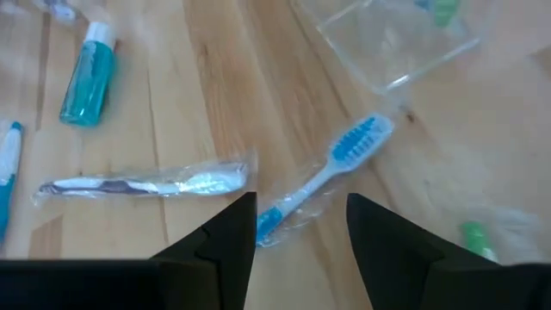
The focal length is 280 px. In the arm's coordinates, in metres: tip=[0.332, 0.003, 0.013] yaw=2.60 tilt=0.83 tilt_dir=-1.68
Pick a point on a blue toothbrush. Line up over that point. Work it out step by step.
Blue toothbrush: pixel (331, 168)
Going straight down, the gripper lands at: (321, 214)
Gap right in the image ≈ 0.008 m
Gap up in the image ≈ 0.020 m
Image right, in the arm's axes = (cos(yaw), sin(yaw)) = (cos(2.60), sin(2.60)) = (-0.857, 0.516)
Image up, in the arm's axes = (-sin(yaw), cos(yaw)) = (-0.516, -0.857)
Move = gap right · image right + gap up · image up = 0.008 · (-0.857, 0.516) + 0.020 · (-0.516, -0.857) = (-0.017, -0.013) m
Goal = tip + move = (0.332, 0.003) + (-0.017, -0.013) = (0.315, -0.010) m
Length of the move = √((-0.017)² + (-0.013)²) = 0.021 m
Lined up to begin with (within 0.02 m)? 0.021 ≥ 0.02, so no
